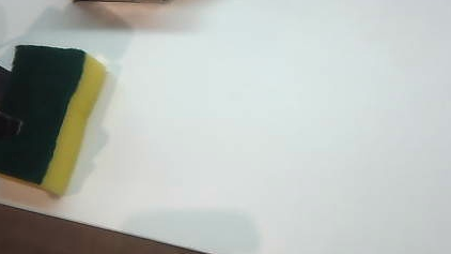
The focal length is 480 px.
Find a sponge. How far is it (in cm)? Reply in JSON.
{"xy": [56, 83], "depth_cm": 35.9}
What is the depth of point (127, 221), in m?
0.336
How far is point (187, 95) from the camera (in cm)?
33.9
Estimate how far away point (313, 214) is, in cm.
28.2
